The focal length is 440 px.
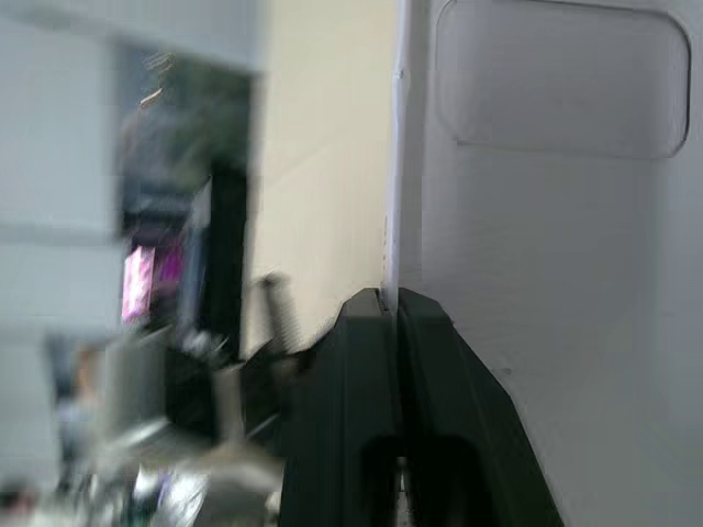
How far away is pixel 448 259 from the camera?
0.364 ft

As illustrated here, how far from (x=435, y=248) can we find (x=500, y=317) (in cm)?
2.3

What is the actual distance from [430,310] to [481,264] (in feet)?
0.12

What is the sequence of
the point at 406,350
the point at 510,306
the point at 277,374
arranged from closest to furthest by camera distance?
the point at 406,350
the point at 510,306
the point at 277,374

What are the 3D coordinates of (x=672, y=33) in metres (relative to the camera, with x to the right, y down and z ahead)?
(0.093, -0.065, 0.122)

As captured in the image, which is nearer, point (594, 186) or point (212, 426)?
point (594, 186)

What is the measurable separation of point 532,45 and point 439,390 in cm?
9.7

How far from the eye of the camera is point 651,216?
0.12 m

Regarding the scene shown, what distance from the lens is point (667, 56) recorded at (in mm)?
122

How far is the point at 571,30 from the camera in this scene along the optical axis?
11.9cm

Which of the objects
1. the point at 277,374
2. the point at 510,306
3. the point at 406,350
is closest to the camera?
the point at 406,350

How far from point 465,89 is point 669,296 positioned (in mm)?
77

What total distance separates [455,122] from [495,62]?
20 millimetres

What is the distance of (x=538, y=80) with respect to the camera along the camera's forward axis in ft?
0.37

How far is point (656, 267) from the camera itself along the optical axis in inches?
4.59

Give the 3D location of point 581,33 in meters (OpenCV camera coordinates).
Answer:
(0.066, -0.064, 0.120)

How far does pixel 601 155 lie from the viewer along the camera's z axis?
0.12 meters

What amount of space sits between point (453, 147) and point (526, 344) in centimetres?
5.2

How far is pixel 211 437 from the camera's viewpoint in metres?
0.18

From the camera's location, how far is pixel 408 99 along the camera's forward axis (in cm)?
8.8

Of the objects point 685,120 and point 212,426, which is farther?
point 212,426

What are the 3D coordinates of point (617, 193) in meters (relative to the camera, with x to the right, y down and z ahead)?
(0.076, -0.019, 0.119)
